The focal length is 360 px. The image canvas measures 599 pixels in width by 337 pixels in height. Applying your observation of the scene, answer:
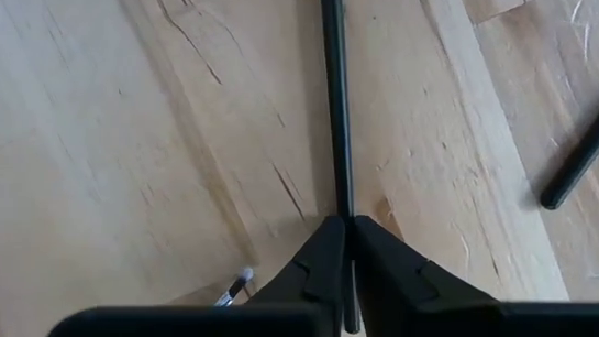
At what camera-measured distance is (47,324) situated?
0.10 m

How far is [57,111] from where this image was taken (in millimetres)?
98

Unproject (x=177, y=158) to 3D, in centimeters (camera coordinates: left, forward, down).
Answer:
(3.3, 10.0, -0.3)

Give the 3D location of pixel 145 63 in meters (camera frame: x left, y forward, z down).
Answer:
(0.041, 0.097, -0.028)

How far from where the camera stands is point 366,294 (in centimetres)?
8.6

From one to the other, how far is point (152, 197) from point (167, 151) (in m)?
0.01

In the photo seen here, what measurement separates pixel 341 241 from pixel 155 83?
0.07 metres

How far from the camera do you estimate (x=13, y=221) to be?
10.1 centimetres

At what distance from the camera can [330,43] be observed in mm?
94

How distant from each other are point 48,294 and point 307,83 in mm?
94

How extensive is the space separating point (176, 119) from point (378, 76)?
0.186ft

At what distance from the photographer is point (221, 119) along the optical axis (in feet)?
0.32

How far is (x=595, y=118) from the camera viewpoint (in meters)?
0.10

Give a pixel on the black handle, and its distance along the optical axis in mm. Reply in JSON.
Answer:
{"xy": [342, 194], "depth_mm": 99}

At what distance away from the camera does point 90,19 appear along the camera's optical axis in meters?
0.10
